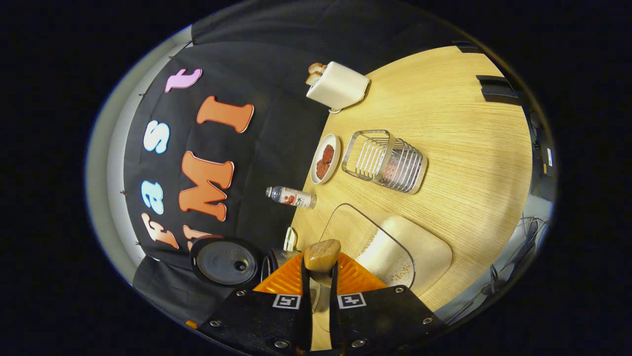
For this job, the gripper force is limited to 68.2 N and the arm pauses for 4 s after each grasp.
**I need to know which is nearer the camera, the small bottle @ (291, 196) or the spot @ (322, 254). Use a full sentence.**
When the small bottle @ (291, 196) and the spot @ (322, 254) are compared by distance to the camera, the closer is the spot @ (322, 254).

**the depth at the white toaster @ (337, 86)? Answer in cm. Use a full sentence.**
The distance from the camera to the white toaster @ (337, 86) is 36.3 centimeters.

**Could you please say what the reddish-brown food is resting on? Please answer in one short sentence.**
The reddish-brown food is on a white plate.

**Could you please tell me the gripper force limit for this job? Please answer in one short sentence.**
The gripper force limit is 68.2 N.

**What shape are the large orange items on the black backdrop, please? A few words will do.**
Capital letters

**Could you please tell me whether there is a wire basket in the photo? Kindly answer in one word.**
Yes

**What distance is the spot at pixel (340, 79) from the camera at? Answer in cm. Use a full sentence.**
The photo places the spot at pixel (340, 79) at a depth of 34.6 centimeters.

